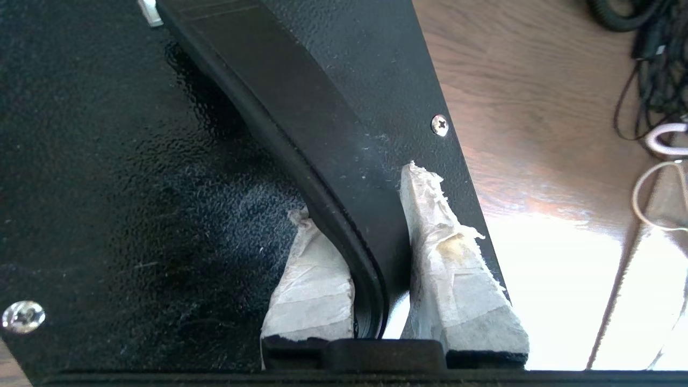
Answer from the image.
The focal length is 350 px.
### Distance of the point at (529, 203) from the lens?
around 58.4 cm

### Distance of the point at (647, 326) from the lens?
around 71.2 cm

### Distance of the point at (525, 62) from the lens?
around 54.3 cm

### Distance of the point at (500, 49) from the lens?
around 52.7 cm

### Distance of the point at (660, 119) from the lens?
around 62.8 cm

